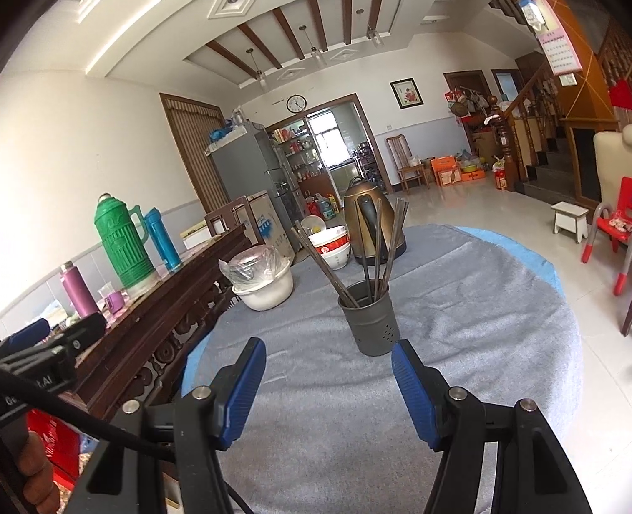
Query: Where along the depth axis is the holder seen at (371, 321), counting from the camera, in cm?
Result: It's roughly 35.0 centimetres from the lens.
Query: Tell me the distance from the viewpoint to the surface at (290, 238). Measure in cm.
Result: Maybe 307.1 centimetres.
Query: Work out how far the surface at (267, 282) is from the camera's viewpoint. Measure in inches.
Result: Somewhere near 25.0 inches.
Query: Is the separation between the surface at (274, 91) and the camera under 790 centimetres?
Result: Yes.
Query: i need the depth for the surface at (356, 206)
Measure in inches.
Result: Around 25.4 inches.
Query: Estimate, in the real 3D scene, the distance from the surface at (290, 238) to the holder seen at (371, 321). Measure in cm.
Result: Close to 276.5 centimetres.
